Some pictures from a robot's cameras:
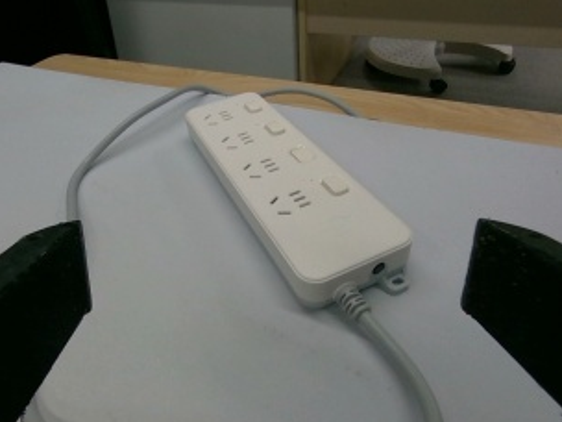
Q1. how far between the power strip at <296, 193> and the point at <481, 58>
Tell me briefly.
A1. My estimate is 195.5 centimetres.

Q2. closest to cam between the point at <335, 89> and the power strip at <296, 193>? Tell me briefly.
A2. The power strip at <296, 193> is closest.

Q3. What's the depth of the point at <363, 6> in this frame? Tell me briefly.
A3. I'd say 133.9 centimetres.

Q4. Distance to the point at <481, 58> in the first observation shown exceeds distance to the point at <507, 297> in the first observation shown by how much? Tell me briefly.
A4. Just about 178.4 centimetres.

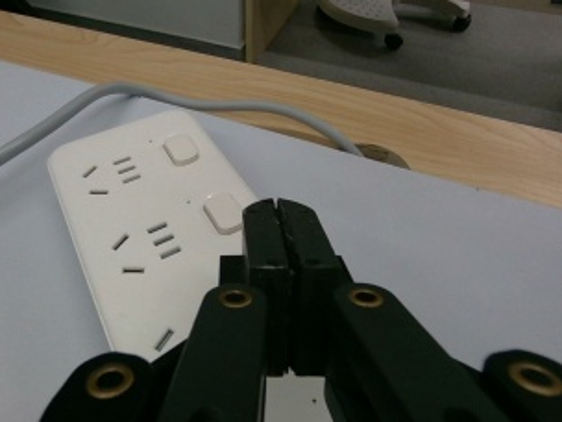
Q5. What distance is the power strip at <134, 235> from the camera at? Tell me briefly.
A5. Around 14.4 centimetres.

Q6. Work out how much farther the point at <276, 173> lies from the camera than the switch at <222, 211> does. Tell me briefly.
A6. 5.9 centimetres behind.

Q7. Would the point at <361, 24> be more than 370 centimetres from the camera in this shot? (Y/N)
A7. N

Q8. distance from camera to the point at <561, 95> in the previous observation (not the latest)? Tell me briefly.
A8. Roughly 168.1 centimetres.

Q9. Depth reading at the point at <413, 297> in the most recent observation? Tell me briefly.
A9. The point at <413, 297> in the most recent observation sits about 17.1 centimetres away.

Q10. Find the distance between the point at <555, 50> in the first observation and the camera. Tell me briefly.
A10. 199.8 centimetres, roughly.

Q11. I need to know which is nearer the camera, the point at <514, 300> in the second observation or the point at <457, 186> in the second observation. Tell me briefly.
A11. Looks like the point at <514, 300> in the second observation.

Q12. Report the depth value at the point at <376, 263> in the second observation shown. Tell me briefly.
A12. 18.0 centimetres.

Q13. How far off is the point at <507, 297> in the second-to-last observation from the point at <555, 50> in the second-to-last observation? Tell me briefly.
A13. I get 239.5 centimetres.

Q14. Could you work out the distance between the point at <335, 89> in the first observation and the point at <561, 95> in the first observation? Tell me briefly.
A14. approx 161.8 centimetres

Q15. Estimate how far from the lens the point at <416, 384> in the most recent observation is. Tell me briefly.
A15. It's roughly 5.3 centimetres from the lens.

